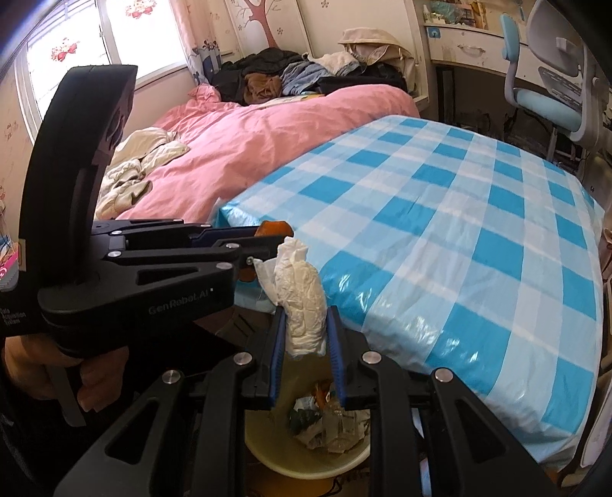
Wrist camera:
Comparing the bin near column 275, row 455 with pixel column 507, row 253, the nearer to the camera is pixel column 507, row 253.
Comparing the peel near column 274, row 228 with the crumpled white paper tissue near column 302, row 306, the object at greater depth is the peel.
From the look of it, pixel column 271, row 113 is 53.2 cm from the camera.
The camera is separated from pixel column 232, row 152 by 38.5 cm.
Of pixel column 344, row 250 and pixel column 227, row 279, the more distant from the viewpoint is pixel column 344, row 250.
The estimated depth of pixel column 266, row 123 from the camera is 45.8 cm.
